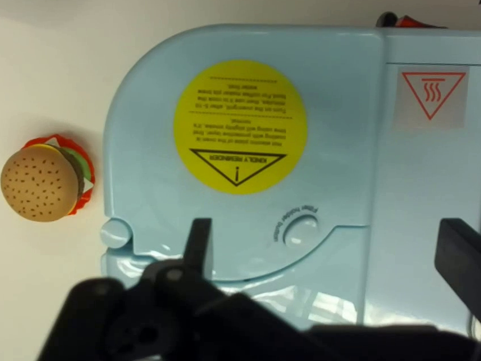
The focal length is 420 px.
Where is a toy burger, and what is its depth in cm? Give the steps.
Location: (47, 174)
Opposite edges: (13, 210), (83, 150)
Apparent span = √((83 − 13)² + (210 − 150)²) = 92 px
Physical span ≈ 8.2 cm
Depth = focal length × physical span / apparent span = 420 × 8.2 / 92 = 37.4 cm
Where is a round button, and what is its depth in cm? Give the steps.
Location: (302, 229)
Opposite edges: (285, 231), (318, 231)
Apparent span = 318 − 285 = 33 px
Physical span ≈ 1.7 cm
Depth = focal length × physical span / apparent span = 420 × 1.7 / 33 = 21.6 cm
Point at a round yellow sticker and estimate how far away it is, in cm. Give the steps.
Location: (239, 114)
Opposite edges: (240, 60), (240, 194)
Apparent span = 194 − 60 = 134 px
Physical span ≈ 6.5 cm
Depth = focal length × physical span / apparent span = 420 × 6.5 / 134 = 20.4 cm
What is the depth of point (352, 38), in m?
0.196
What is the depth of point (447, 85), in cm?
20.5
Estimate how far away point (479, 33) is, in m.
0.203
